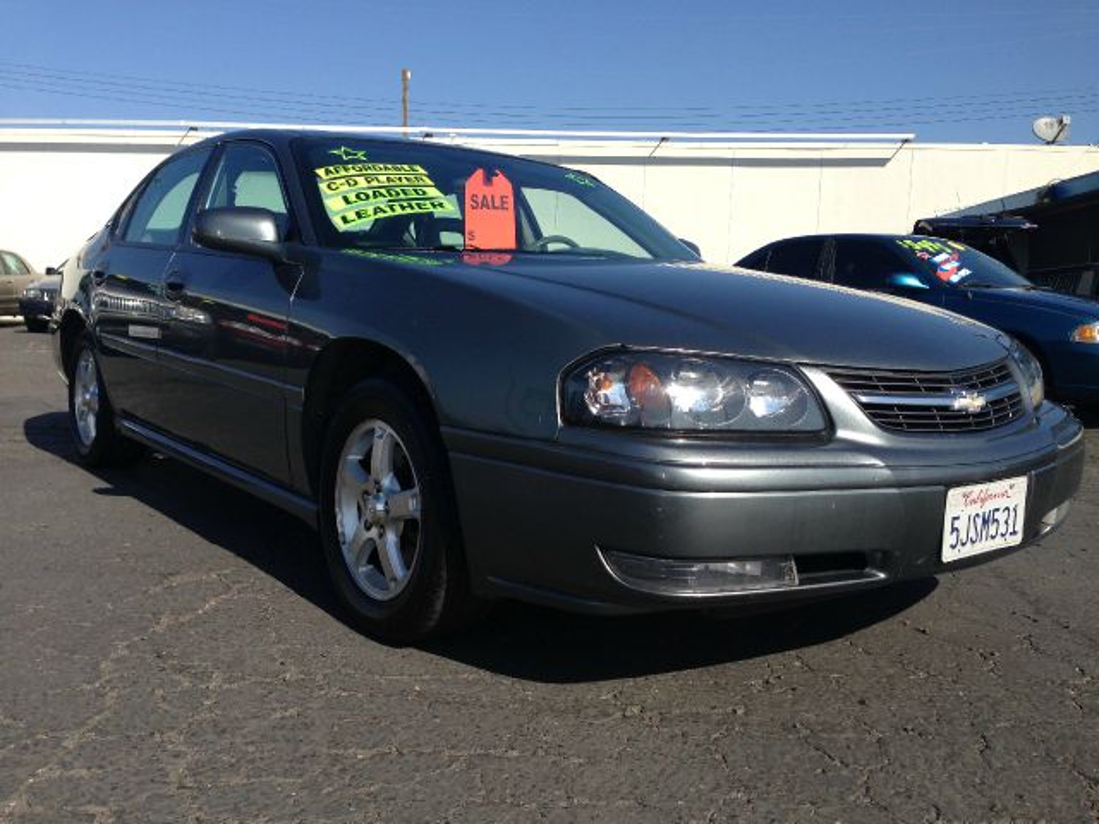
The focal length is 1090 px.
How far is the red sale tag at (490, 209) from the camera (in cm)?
389.1
